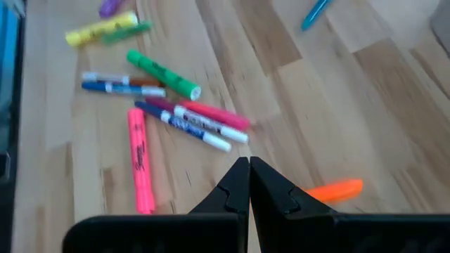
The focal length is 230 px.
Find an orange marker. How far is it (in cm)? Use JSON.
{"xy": [337, 190], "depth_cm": 19.0}
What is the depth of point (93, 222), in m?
0.035
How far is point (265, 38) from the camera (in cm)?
26.5
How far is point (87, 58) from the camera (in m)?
0.345
